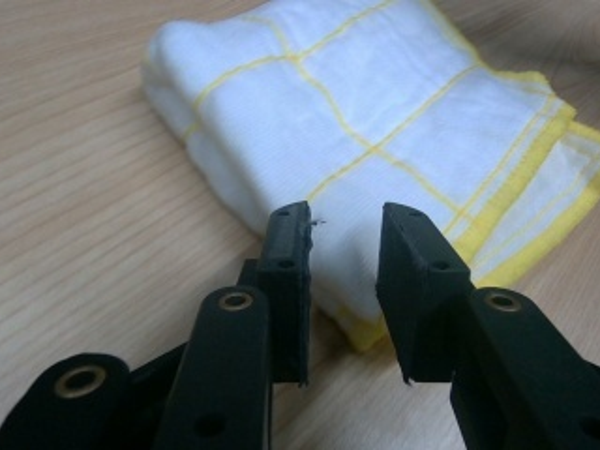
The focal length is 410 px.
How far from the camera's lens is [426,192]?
0.118 meters

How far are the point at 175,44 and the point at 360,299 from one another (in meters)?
0.090

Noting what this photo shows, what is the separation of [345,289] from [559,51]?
232mm

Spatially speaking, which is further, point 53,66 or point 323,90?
point 53,66

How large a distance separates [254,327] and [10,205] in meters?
0.103

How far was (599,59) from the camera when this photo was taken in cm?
23.9

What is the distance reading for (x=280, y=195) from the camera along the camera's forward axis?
0.342ft

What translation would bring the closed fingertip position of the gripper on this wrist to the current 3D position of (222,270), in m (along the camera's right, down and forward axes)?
(-0.036, 0.007, 0.010)

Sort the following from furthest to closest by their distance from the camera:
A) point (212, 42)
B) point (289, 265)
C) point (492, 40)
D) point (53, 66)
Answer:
1. point (492, 40)
2. point (53, 66)
3. point (212, 42)
4. point (289, 265)

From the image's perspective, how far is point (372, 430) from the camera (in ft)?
0.338

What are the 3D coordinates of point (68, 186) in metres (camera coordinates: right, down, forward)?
(-0.074, -0.012, 0.130)

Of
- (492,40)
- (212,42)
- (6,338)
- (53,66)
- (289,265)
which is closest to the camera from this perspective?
(289,265)

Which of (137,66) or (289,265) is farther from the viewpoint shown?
(137,66)

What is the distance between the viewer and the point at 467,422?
0.211ft

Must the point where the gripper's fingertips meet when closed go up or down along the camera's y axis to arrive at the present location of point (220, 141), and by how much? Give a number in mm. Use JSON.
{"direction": "up", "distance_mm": 31}

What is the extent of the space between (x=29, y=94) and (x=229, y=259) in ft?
0.332

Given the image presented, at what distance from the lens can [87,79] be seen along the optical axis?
6.26 inches

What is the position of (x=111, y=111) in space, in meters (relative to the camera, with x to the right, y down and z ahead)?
(-0.070, -0.042, 0.151)

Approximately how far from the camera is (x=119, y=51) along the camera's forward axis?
0.563 ft

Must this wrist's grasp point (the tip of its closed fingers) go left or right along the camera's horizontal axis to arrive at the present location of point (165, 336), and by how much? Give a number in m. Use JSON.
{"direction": "left", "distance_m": 0.048}

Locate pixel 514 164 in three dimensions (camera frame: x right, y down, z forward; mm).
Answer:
(77, -22, 144)

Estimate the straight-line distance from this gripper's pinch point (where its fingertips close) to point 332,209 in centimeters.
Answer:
1.4

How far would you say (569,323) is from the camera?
135mm

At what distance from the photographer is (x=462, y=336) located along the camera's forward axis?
6.7 cm

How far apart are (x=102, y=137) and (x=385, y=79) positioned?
0.104 m

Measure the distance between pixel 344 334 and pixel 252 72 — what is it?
8.2cm

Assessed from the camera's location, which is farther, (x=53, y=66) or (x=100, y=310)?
(x=53, y=66)
